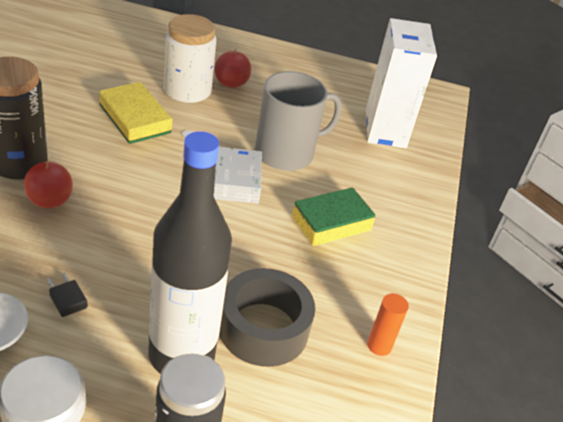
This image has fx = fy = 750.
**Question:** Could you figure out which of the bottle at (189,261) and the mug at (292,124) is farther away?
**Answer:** The mug

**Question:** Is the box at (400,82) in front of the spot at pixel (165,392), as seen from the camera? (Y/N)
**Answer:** N

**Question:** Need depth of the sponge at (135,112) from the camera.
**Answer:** About 111.8cm

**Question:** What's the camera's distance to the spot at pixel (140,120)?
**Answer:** About 110.6cm

